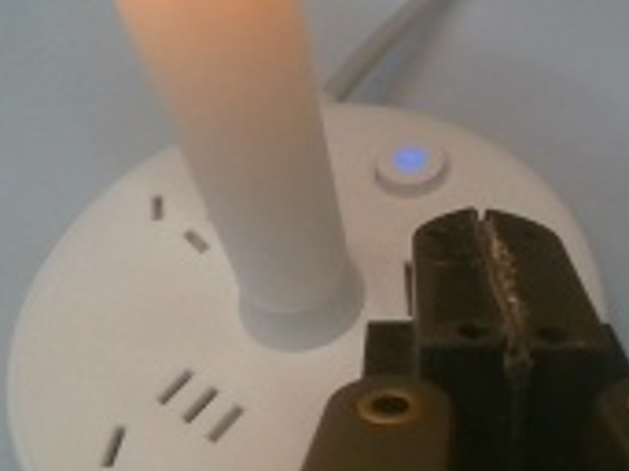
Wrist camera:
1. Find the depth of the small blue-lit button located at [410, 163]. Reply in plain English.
It's about 17.4 cm away.
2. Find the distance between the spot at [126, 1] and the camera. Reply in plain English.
Approximately 9.9 cm.
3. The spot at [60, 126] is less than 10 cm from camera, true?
no
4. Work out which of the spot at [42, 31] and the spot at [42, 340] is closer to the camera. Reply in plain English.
The spot at [42, 340], it seems.
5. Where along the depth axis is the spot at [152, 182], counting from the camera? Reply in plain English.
Looks like 18.5 cm.
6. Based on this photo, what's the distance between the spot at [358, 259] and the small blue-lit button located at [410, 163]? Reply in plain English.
Around 2.7 cm.
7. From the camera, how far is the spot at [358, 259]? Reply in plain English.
Roughly 16.1 cm from the viewpoint.
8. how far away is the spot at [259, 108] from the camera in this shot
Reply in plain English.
Estimated at 10.9 cm.
